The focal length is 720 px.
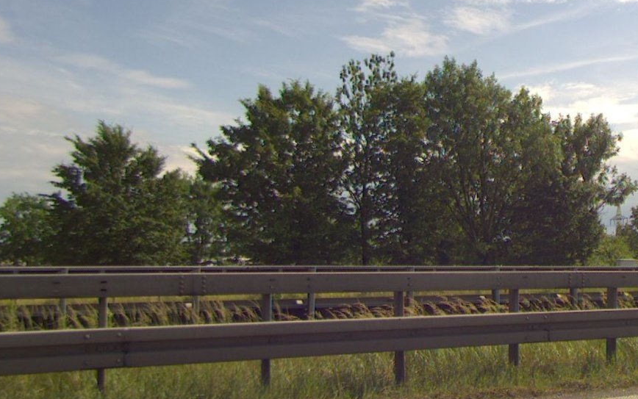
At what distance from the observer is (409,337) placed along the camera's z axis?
6779mm

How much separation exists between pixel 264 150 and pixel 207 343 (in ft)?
80.4

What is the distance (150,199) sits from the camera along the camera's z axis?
4053 cm

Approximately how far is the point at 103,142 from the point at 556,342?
108 feet

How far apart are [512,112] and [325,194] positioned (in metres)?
9.20

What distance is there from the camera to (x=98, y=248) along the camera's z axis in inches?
1567

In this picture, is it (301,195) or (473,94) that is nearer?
(301,195)

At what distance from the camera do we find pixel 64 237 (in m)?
36.9

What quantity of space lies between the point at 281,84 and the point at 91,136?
35.6ft

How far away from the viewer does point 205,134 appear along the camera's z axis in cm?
3255

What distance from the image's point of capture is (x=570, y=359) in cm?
778

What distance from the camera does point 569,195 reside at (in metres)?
34.1

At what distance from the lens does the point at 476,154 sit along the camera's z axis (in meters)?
33.2

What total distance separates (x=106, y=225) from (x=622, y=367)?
3328 centimetres

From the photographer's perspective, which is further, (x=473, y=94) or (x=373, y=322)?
(x=473, y=94)

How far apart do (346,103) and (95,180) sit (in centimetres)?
1189

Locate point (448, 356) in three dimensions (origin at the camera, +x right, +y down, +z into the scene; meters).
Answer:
(1.40, 1.65, 7.78)

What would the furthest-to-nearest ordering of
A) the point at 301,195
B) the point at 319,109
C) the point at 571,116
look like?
the point at 571,116 > the point at 319,109 > the point at 301,195

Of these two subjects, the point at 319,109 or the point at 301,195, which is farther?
the point at 319,109

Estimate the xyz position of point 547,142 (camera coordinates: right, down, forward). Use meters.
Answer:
(10.00, -2.47, 30.78)

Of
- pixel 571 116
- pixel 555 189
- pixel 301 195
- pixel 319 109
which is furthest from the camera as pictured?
pixel 571 116

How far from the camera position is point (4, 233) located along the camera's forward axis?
274ft

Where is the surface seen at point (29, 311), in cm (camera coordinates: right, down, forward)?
(-290, 112, 824)
